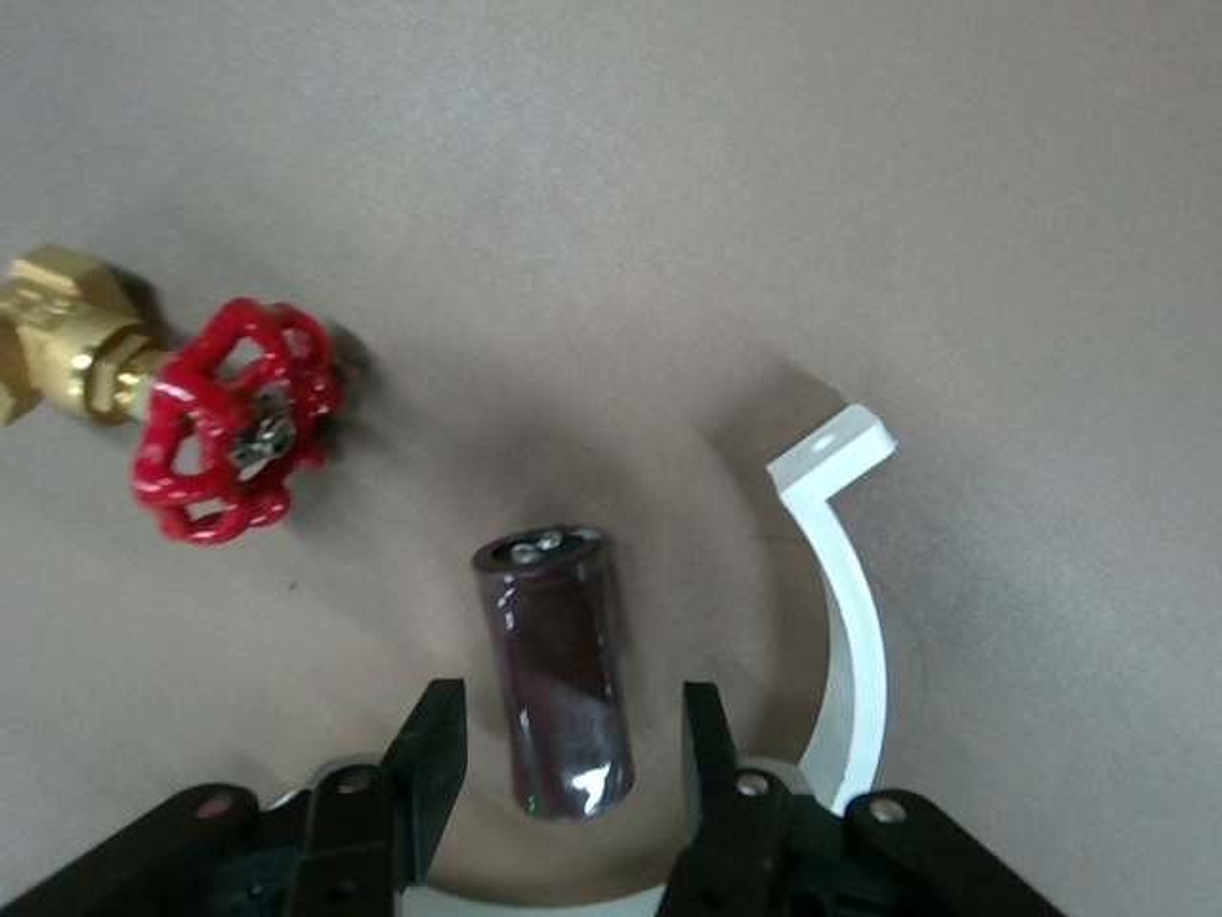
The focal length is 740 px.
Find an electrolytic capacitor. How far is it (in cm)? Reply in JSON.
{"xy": [558, 667], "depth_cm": 16.0}
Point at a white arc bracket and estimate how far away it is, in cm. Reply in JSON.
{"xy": [846, 593], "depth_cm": 15.6}
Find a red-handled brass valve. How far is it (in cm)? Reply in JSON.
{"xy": [214, 444], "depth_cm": 13.2}
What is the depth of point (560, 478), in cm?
17.8
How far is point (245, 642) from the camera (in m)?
0.189
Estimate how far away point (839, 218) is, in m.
0.163
